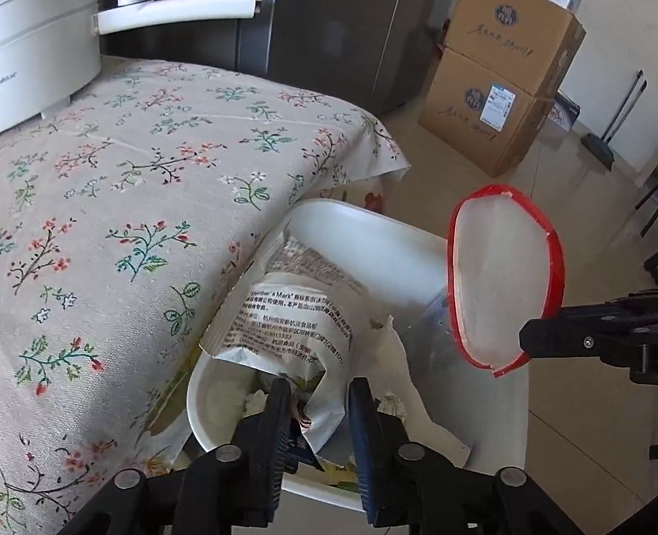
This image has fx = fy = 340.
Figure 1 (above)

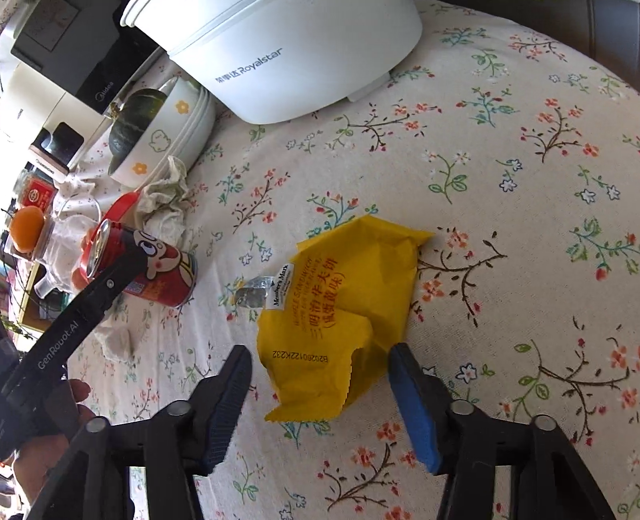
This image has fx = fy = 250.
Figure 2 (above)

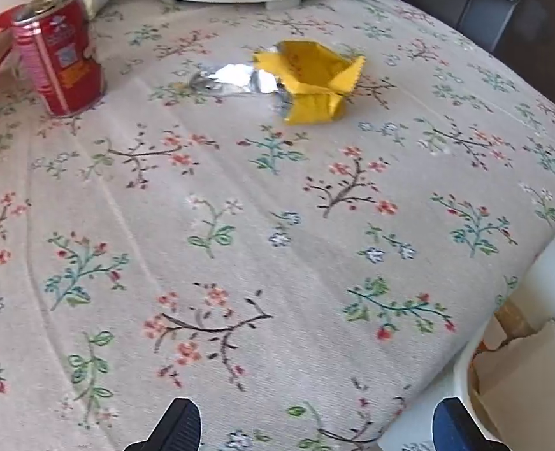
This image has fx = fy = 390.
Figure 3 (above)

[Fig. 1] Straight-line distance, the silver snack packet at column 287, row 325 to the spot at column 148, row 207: 13.6 centimetres.
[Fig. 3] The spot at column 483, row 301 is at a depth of 18.5 centimetres.
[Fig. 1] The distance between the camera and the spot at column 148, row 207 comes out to 18.7 centimetres.
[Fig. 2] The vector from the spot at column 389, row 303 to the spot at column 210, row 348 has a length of 14.6 centimetres.
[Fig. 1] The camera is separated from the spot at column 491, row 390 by 24.4 centimetres.
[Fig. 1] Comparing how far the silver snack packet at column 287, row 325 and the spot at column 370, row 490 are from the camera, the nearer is the spot at column 370, row 490.
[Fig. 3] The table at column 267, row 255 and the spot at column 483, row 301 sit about 11.7 centimetres from each other.
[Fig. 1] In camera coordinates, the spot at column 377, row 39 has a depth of 68.9 centimetres.
